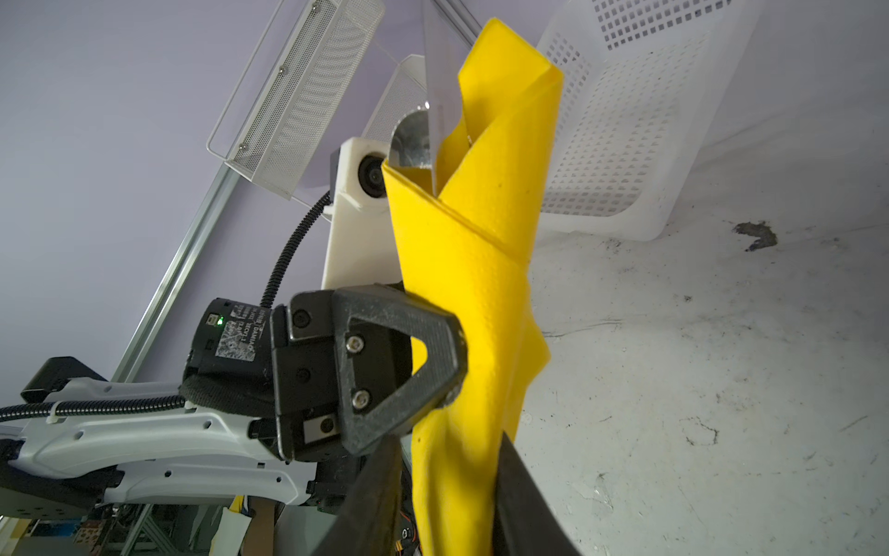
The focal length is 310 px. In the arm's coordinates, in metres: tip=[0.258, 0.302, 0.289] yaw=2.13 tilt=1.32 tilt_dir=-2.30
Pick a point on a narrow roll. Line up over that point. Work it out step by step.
Narrow roll: pixel (472, 269)
Going straight down, the gripper lands at: (706, 512)
Error right in the image ≈ 0.038 m (as if seen from straight overhead; perspective puts the point's pixel left of the landing spot)
Error up in the image ≈ 0.031 m
Image right, in the arm's axes = (cos(yaw), sin(yaw)) = (cos(2.13), sin(2.13)) = (-0.531, 0.848)
Image up, in the arm's axes = (-sin(yaw), cos(yaw)) = (-0.848, -0.531)
Move = error right × image right + error up × image up = 0.038 × (-0.531, 0.848) + 0.031 × (-0.848, -0.531) = (-0.046, 0.016) m
New position = tip + move = (0.258, 0.302) + (-0.046, 0.016) = (0.212, 0.318) m
Distance to move = √((-0.046)² + 0.016²) = 0.049 m
Lined up to begin with (within 0.02 m)? 0.049 ≥ 0.02, so no
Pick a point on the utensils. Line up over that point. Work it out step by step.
Utensils: pixel (414, 139)
Going straight down, the gripper lands at: (706, 512)
Error right in the image ≈ 0.035 m (as if seen from straight overhead; perspective puts the point's pixel left of the landing spot)
Error up in the image ≈ 0.075 m
Image right, in the arm's axes = (cos(yaw), sin(yaw)) = (cos(2.13), sin(2.13)) = (-0.531, 0.848)
Image up, in the arm's axes = (-sin(yaw), cos(yaw)) = (-0.848, -0.531)
Move = error right × image right + error up × image up = 0.035 × (-0.531, 0.848) + 0.075 × (-0.848, -0.531) = (-0.082, -0.010) m
New position = tip + move = (0.258, 0.302) + (-0.082, -0.010) = (0.176, 0.292) m
Distance to move = √((-0.082)² + (-0.010)²) = 0.083 m
Lined up to begin with (within 0.02 m)? 0.083 ≥ 0.02, so no
